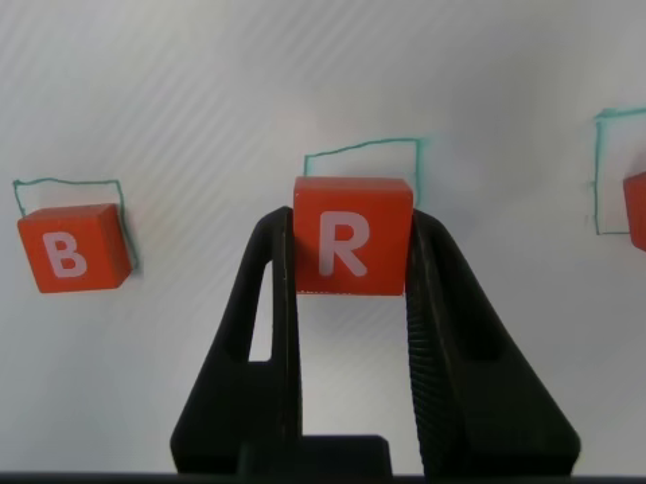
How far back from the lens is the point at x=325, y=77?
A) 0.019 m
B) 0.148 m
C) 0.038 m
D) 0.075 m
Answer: B
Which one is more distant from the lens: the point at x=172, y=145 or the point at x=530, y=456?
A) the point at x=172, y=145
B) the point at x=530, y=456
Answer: A
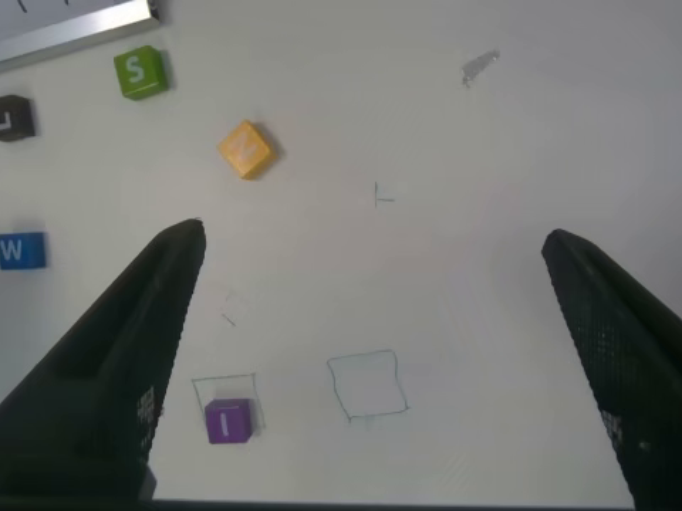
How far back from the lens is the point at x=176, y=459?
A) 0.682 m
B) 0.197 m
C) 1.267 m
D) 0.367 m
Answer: D
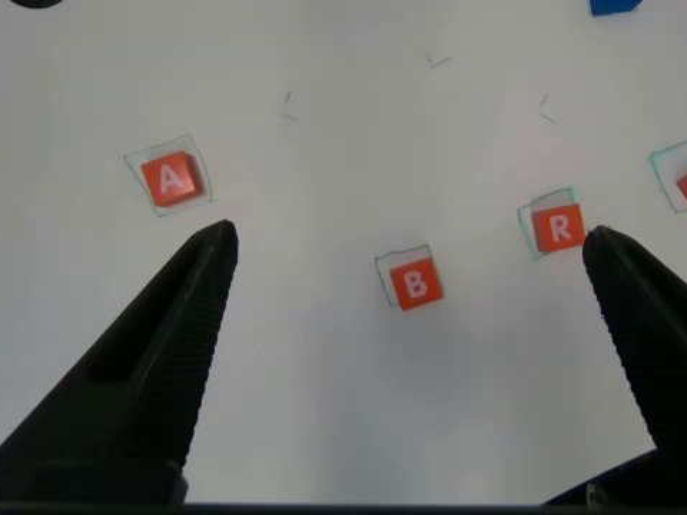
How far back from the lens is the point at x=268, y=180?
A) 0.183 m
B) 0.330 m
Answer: B
